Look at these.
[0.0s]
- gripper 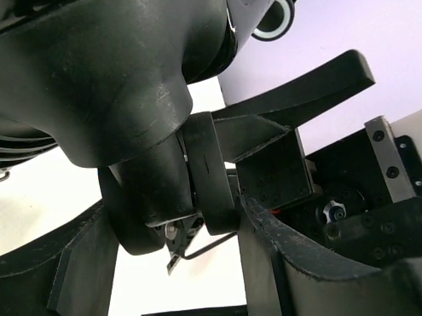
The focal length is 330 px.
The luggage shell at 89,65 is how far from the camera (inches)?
3 inches
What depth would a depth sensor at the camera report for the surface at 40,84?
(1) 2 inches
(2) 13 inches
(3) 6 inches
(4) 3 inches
4
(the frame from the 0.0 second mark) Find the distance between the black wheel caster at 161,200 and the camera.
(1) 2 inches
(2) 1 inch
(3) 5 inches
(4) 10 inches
3
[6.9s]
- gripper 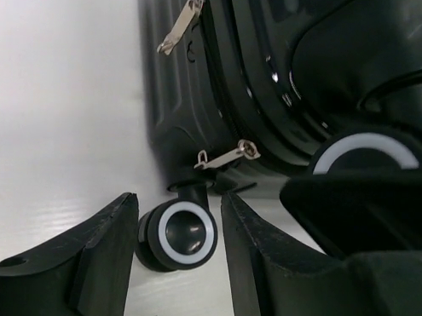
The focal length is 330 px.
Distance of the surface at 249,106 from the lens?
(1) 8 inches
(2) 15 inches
1
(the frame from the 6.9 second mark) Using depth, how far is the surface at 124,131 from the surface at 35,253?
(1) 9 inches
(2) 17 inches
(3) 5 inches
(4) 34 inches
1
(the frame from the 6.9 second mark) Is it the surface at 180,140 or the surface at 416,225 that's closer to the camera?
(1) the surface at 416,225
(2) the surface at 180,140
1
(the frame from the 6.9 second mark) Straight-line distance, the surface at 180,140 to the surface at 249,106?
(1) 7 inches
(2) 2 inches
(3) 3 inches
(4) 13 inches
3
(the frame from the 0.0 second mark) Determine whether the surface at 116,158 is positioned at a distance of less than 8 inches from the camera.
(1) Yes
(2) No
1
